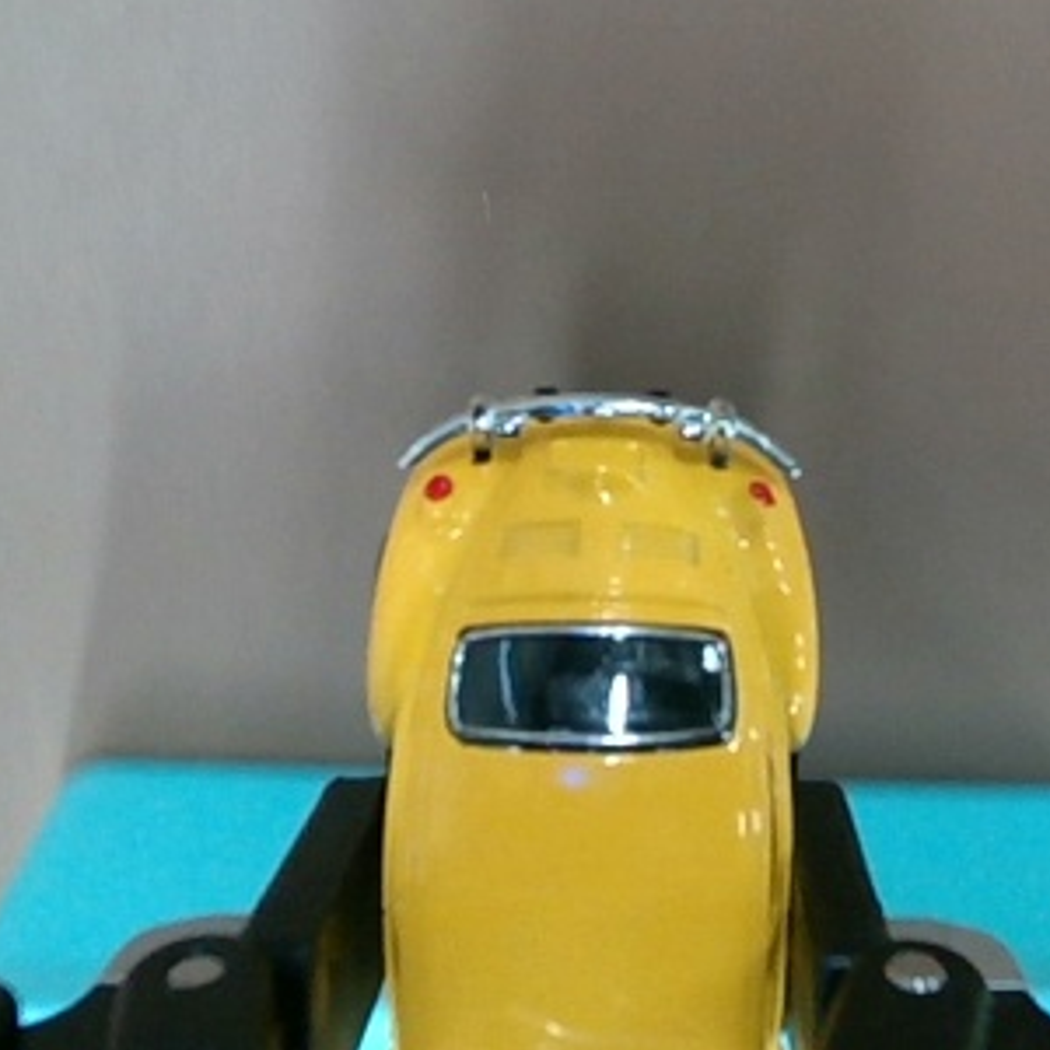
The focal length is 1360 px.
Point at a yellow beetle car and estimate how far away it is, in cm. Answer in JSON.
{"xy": [593, 621], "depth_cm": 12.7}
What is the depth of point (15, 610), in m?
0.33
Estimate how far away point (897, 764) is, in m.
0.40
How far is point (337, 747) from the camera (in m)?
0.36
